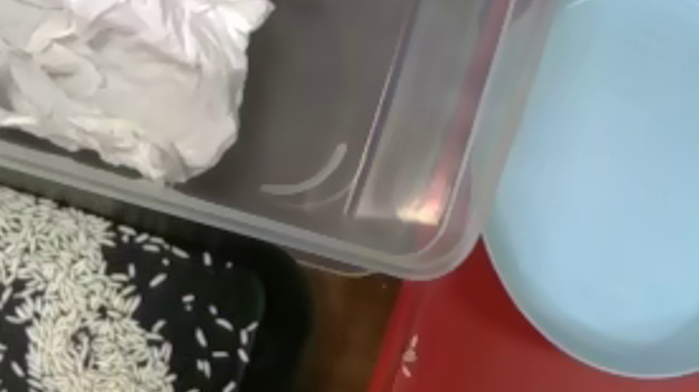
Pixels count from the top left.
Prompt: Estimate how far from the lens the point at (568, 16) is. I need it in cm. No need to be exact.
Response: 36 centimeters or so.

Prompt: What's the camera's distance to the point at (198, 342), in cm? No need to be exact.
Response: That's 32 centimeters.

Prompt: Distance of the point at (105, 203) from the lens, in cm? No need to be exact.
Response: Somewhere near 30 centimeters.

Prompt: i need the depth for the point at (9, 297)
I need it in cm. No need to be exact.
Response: I'd say 30 centimeters.

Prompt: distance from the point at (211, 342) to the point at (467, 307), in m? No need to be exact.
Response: roughly 0.11 meters

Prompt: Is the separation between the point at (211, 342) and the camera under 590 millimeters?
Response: yes

